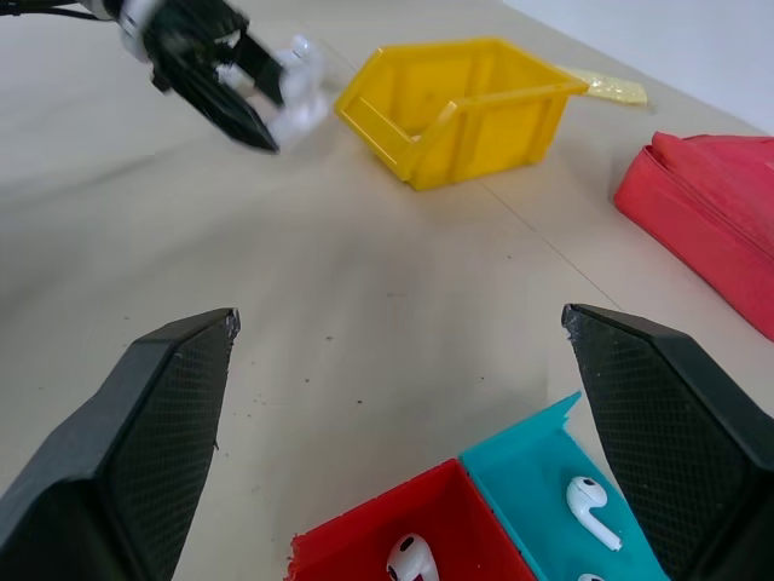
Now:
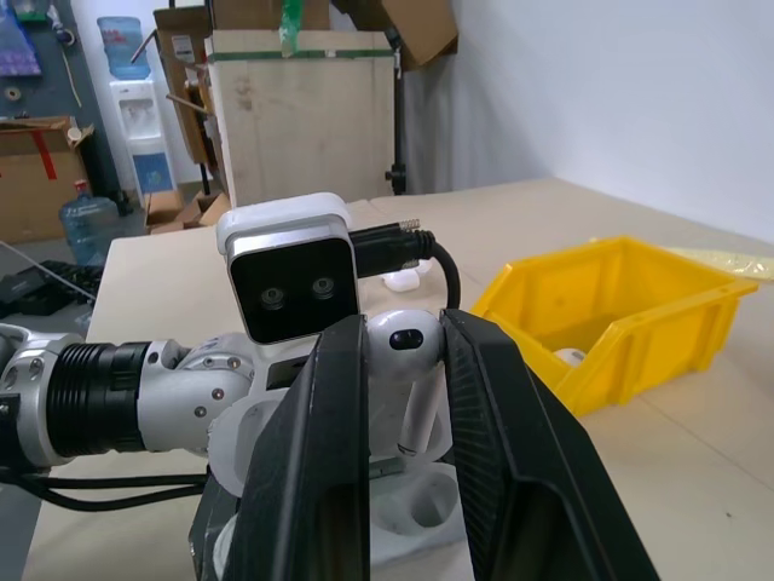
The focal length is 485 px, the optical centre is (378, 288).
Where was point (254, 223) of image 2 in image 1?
out of view
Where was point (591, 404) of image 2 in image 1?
[431, 181]
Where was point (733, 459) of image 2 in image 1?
[530, 224]
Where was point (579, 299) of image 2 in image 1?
[449, 96]
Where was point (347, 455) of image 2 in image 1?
on the gripper
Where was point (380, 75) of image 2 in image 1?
out of view
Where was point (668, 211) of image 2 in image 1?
[570, 33]
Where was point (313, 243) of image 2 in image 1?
out of view
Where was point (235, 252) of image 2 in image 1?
out of view
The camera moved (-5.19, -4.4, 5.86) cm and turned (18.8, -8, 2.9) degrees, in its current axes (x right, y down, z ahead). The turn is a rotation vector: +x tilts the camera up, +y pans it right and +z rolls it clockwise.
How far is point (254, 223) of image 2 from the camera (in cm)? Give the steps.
Match in image 1: out of view, so can't triangulate
Depth ≈ 16.3 cm
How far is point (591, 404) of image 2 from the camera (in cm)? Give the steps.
Match in image 1: (431, 181)
Lens distortion: small
With the camera's turn undone = (431, 181) rotated by (-18.8, 8, -2.9) degrees = (498, 337)
Disparity in x = 498 − 591 = -93 px
Pixels from centre = 498 − 378 = 120 px
Depth = (focal length × move right − pixels from centre × move ahead) / disparity = (485 × (-5.19) − 120 × 5.86) / (-93) = (-2517.15 − 703.2) / (-93) = -3220.35 / (-93) = 34.6 cm
